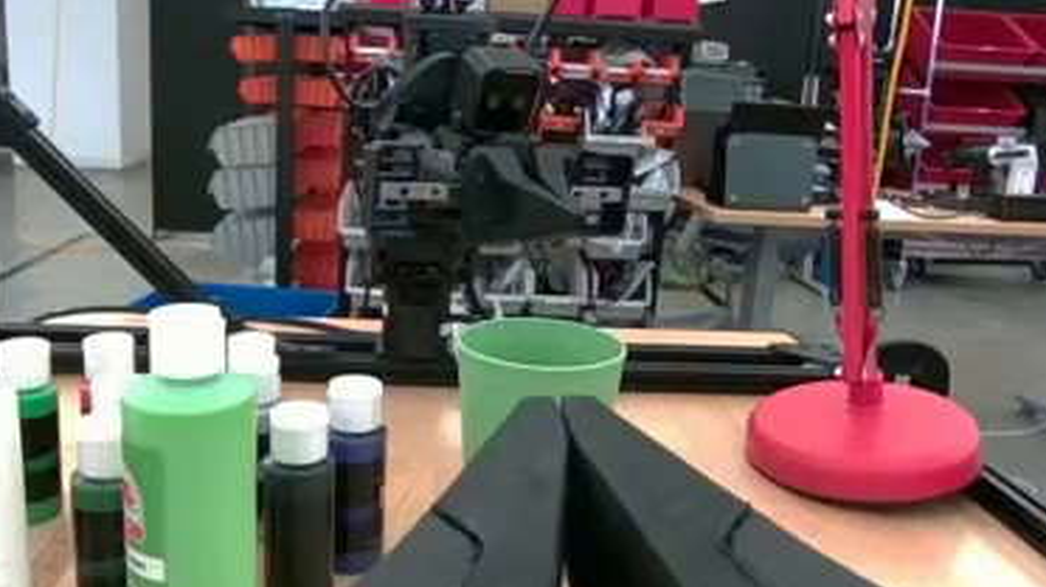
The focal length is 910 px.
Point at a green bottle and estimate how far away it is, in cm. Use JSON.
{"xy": [189, 403], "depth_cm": 32.5}
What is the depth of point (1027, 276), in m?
4.983
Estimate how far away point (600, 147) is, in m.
2.217
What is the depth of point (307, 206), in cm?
269.9
